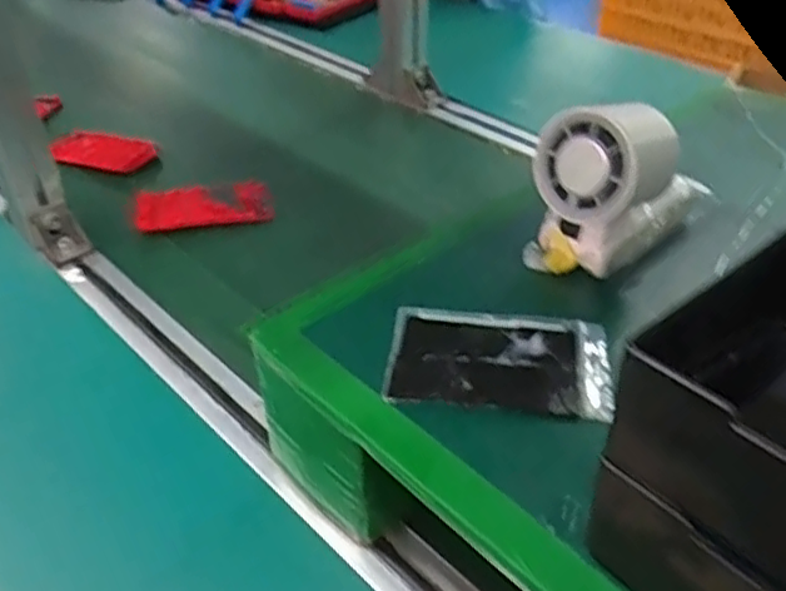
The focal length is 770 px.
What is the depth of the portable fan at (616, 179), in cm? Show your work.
Edge pixels: (537, 190), (710, 190)
True span ≈ 10.3 cm
Span in pixels = 710 − 537 = 173 px
Depth = focal length × true span ÷ span in pixels = 770 × 10.3 ÷ 173 = 45.8 cm
